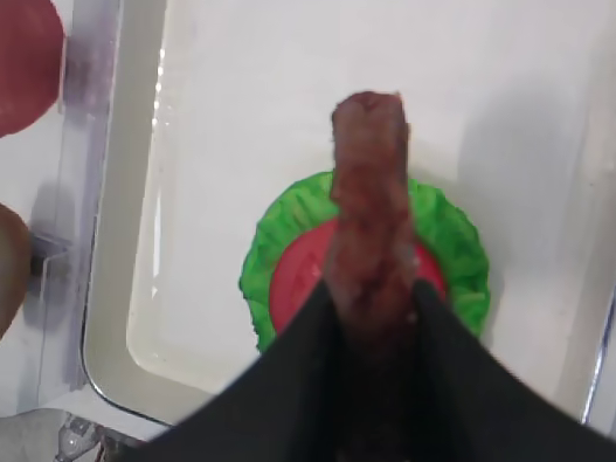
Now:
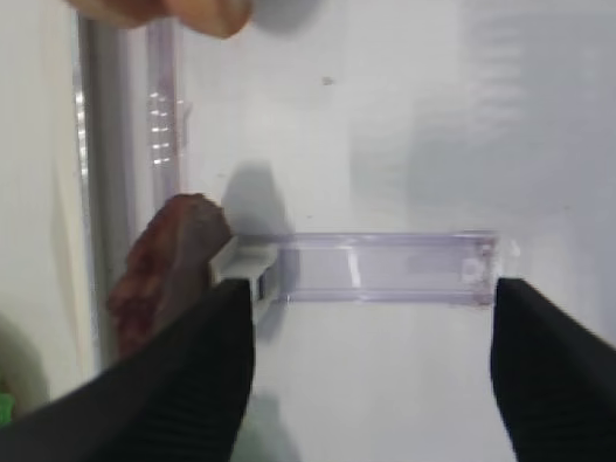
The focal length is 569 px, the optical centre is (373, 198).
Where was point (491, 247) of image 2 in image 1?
out of view
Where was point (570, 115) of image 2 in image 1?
out of view
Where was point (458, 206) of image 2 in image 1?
out of view
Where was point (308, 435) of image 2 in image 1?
out of view
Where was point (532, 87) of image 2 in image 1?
out of view
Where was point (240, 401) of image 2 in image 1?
on the gripper
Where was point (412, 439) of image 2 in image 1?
out of view
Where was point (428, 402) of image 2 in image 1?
out of view
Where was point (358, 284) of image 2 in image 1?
out of view
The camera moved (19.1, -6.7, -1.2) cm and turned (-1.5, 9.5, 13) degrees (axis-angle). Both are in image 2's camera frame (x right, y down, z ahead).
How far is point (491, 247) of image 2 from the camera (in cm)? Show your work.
Match in image 1: out of view, so can't triangulate
Estimated depth ≈ 27.1 cm
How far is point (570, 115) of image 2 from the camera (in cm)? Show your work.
Match in image 1: out of view, so can't triangulate
Estimated depth ≈ 25.7 cm
